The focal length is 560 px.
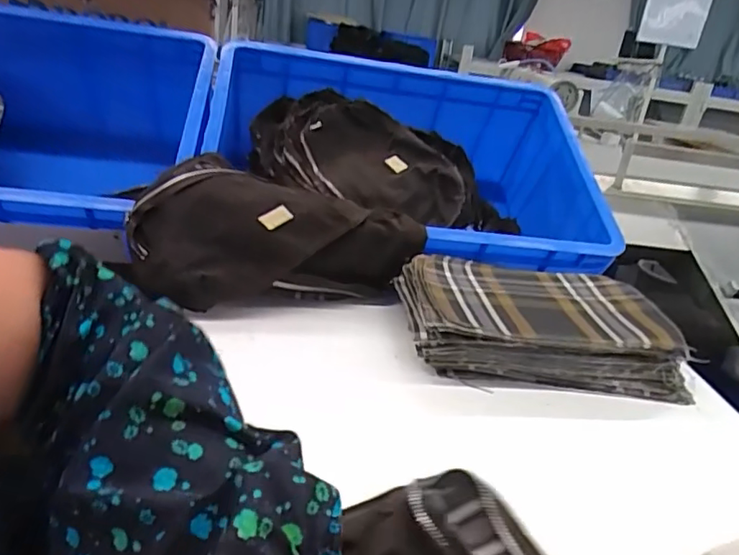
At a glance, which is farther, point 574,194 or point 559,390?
point 574,194

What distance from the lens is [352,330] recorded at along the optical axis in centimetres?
55.9

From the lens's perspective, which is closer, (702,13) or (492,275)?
(492,275)

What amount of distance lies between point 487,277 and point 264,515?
43.4 centimetres

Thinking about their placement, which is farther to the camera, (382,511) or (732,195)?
(732,195)

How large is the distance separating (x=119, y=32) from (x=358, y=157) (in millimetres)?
349

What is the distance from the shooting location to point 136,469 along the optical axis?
10.12 inches

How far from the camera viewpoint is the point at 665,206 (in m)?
1.112

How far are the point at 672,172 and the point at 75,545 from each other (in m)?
1.166

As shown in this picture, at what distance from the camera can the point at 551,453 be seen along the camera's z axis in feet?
1.596

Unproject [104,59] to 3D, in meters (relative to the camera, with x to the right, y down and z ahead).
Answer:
(-0.353, -0.291, 0.745)

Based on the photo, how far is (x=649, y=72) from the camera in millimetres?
1941

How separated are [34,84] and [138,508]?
0.738m

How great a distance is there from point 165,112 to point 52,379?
0.591 meters

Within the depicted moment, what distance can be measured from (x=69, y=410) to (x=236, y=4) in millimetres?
1404

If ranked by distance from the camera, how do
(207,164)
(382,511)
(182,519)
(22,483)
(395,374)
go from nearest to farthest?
(182,519)
(382,511)
(395,374)
(207,164)
(22,483)

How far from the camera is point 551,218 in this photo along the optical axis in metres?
0.903

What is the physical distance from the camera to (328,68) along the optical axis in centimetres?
81.1

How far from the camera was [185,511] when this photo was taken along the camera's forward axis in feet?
0.760

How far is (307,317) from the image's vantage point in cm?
57.8

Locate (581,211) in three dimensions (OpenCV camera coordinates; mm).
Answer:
(310, -97, 819)

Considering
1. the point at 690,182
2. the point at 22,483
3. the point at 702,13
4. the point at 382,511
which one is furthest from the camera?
the point at 702,13

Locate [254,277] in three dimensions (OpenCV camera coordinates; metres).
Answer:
(-0.114, 0.000, 0.554)
